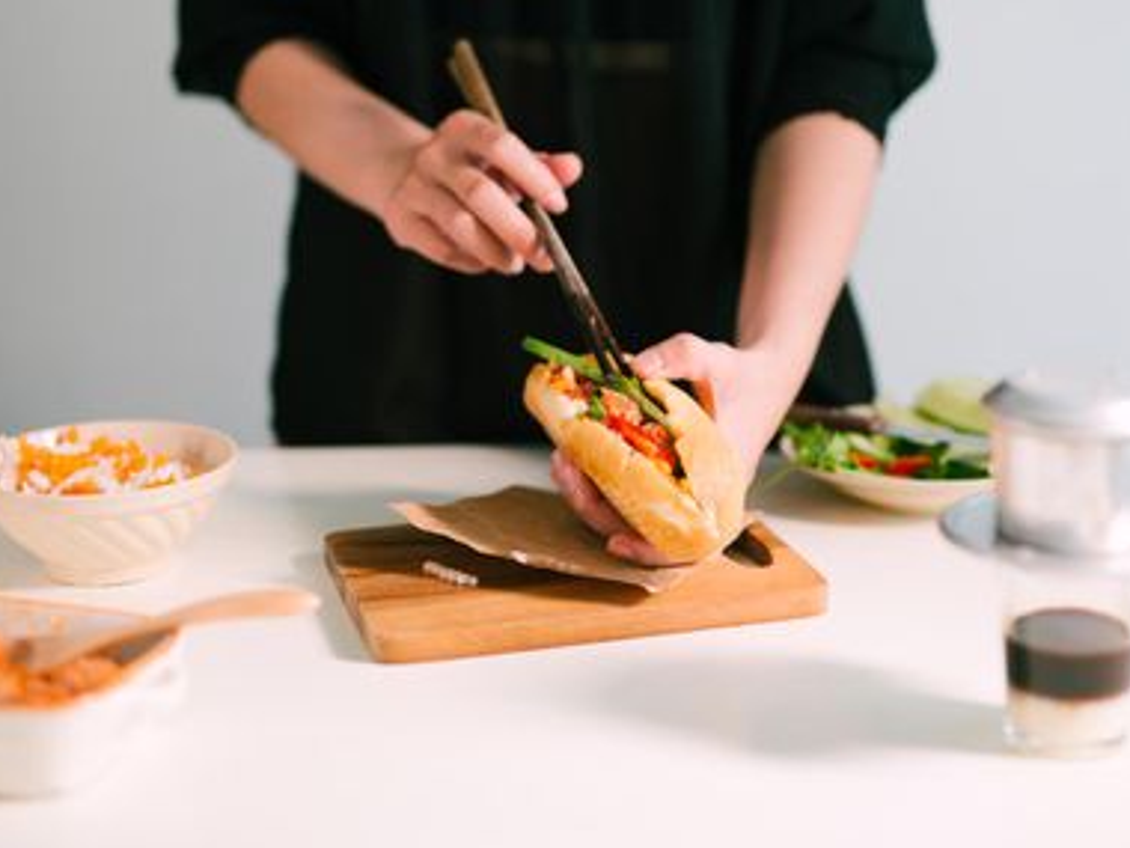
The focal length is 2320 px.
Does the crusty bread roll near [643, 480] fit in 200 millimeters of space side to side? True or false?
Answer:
True.
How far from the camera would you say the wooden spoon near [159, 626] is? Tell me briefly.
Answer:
The wooden spoon near [159, 626] sits 1050 millimeters from the camera.
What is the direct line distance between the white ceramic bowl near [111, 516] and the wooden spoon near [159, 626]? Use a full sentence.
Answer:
The wooden spoon near [159, 626] lies at a distance from the white ceramic bowl near [111, 516] of about 152 millimeters.
